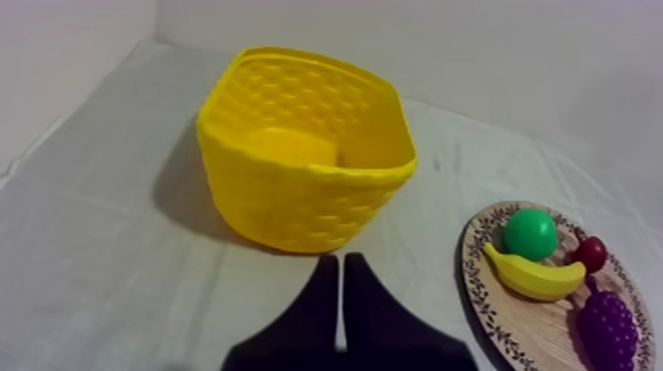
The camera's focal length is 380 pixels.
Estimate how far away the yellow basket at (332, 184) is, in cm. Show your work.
Physical span ≈ 17.1 cm
Opposite edges: (198, 118), (400, 185)
Span in pixels = √((400 − 198)² + (185 − 118)²) = 213 px
Distance from the camera = focal length × physical span / span in pixels = 380 × 17.1 / 213 = 30.5 cm
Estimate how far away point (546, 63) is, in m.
0.641
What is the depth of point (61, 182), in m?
0.339
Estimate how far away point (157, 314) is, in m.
0.270
